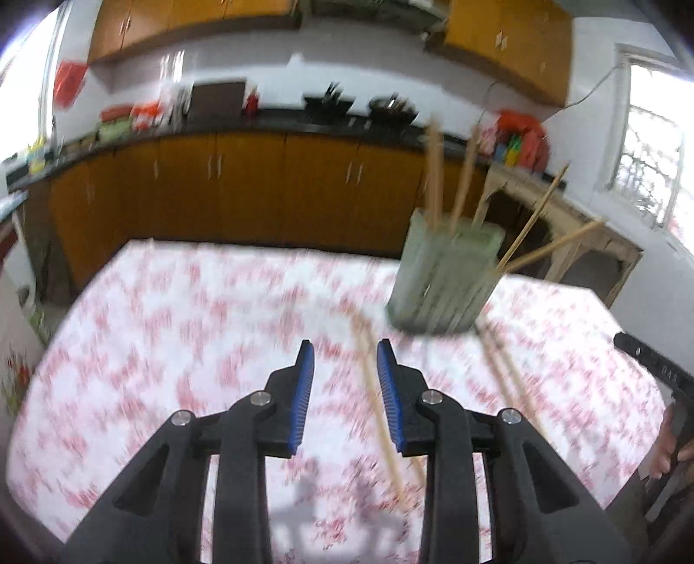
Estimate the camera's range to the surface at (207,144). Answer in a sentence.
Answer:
In this image, the depth of the surface at (207,144) is roughly 115 centimetres.
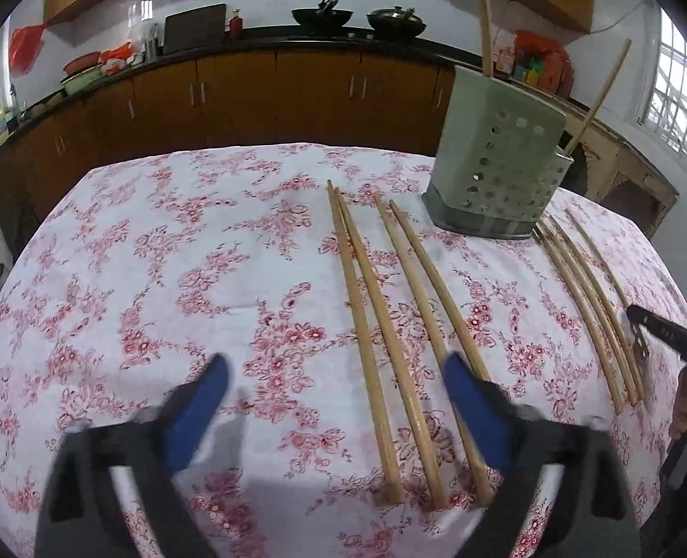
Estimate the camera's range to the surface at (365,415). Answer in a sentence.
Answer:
In this image, the depth of the surface at (365,415) is roughly 14 centimetres.
